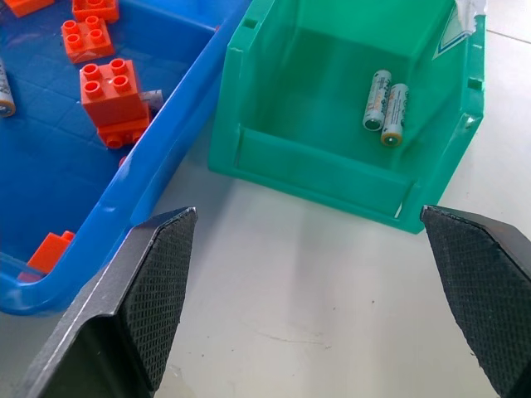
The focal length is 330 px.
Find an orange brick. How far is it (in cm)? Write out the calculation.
Pixel: (111, 99)
Opposite edges: (106, 64), (117, 123)
Size in pixels = √((117 - 106)² + (123 - 64)²) = 60 px
Real size ≈ 3.5 cm
Distance from the camera = focal length × real size / size in pixels = 330 × 3.5 / 60 = 19.2 cm
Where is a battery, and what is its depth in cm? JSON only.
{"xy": [377, 103], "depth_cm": 23.7}
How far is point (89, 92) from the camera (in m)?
0.180
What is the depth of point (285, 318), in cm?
18.0
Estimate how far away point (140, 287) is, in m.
0.063
